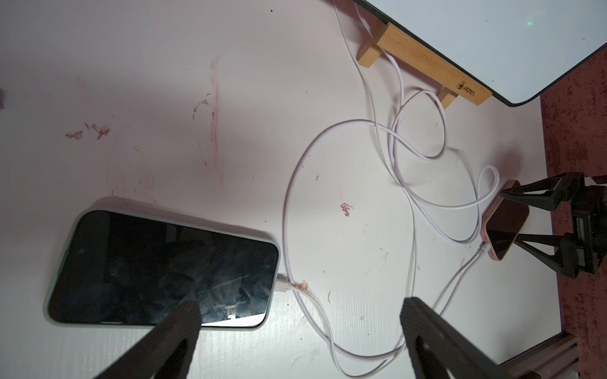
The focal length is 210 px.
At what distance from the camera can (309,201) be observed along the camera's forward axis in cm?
22.7

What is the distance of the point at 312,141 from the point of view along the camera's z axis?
0.770 feet

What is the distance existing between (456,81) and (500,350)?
41.6 cm

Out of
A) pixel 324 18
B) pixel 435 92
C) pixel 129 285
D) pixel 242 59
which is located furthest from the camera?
pixel 435 92

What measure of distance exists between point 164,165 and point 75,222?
6.4 cm

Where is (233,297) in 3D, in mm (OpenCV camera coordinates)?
(-58, 87, 180)

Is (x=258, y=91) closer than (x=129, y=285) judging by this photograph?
No

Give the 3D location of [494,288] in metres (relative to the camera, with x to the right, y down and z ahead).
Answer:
(0.330, 0.161, 0.363)

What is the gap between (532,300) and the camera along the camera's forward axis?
41.5cm

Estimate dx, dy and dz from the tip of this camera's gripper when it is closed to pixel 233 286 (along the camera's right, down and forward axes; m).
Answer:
(-0.058, 0.028, 0.085)

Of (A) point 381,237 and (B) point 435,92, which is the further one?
(B) point 435,92

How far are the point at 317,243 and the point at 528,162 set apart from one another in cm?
53.1

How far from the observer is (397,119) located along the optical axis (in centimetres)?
28.3

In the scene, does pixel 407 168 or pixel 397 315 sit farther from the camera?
pixel 407 168

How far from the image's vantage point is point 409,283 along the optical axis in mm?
280

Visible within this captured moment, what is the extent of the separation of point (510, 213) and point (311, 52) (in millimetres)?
438

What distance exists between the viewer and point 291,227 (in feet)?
0.710

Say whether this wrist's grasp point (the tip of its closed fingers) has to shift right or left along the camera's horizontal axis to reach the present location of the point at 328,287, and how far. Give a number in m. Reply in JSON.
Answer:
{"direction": "right", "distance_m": 0.029}

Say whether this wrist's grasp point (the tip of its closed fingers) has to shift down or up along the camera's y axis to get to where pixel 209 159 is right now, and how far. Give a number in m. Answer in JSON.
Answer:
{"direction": "up", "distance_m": 0.074}

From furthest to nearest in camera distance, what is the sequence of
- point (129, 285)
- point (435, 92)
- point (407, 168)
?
point (435, 92)
point (407, 168)
point (129, 285)

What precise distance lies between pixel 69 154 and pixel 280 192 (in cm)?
16.0

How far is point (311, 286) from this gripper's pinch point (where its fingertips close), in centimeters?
13.4

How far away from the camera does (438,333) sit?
0.235ft

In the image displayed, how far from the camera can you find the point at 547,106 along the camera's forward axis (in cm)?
54.0

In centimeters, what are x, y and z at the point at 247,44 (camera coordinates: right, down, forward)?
(-5.4, -13.4, 21.2)

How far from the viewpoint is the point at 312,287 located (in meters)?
0.221

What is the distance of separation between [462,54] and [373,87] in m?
0.107
